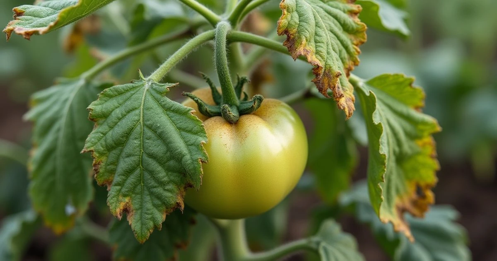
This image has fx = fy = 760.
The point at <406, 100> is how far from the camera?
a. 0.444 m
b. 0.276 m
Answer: a. 0.444 m
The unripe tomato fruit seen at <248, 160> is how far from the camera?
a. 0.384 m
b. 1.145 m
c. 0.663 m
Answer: a. 0.384 m
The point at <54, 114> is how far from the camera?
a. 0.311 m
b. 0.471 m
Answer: b. 0.471 m
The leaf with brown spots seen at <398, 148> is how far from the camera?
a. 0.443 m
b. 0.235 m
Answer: a. 0.443 m
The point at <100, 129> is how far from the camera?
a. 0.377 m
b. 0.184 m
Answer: a. 0.377 m
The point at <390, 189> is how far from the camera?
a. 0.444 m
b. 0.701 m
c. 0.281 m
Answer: a. 0.444 m
